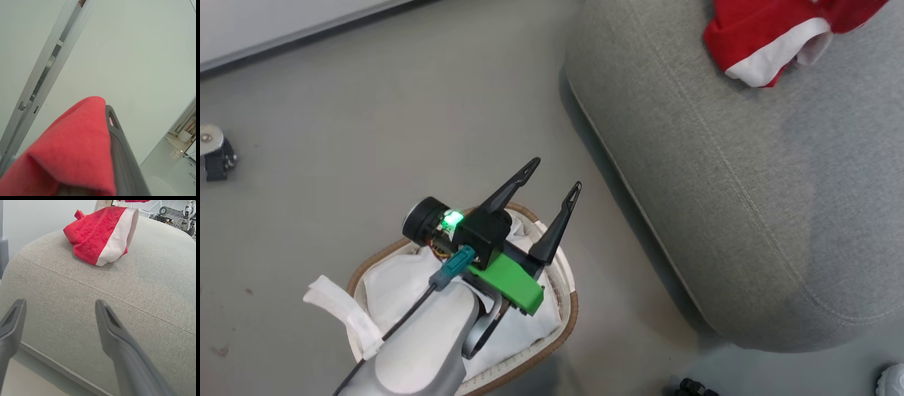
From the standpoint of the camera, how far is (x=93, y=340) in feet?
1.105

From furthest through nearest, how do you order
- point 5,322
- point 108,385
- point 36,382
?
point 36,382 > point 108,385 > point 5,322

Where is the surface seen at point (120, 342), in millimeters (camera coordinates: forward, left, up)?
(78, -9, -19)

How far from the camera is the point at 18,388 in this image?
426 millimetres

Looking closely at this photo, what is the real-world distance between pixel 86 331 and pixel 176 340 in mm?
149

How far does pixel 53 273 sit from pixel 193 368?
293 millimetres

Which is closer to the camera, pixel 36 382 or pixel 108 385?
pixel 108 385

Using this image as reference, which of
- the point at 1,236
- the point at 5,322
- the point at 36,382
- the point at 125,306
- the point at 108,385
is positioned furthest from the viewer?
the point at 1,236

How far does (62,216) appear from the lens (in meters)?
0.966

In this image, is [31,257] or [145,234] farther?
[145,234]

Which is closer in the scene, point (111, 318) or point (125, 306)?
point (111, 318)

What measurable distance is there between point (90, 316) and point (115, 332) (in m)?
0.244

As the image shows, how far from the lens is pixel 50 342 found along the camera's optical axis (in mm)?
376

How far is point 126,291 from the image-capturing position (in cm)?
33.6

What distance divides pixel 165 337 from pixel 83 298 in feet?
0.501

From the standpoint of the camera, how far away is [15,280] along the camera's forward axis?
347mm

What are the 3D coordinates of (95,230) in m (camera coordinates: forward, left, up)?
(0.335, 0.005, 0.132)

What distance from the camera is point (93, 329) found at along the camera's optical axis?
0.328 m

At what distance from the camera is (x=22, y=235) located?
699 mm

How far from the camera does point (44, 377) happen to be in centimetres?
47.9

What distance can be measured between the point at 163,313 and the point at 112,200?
0.760ft

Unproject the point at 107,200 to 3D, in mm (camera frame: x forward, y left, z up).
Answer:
(345, -19, 193)

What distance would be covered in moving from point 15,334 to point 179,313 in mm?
310
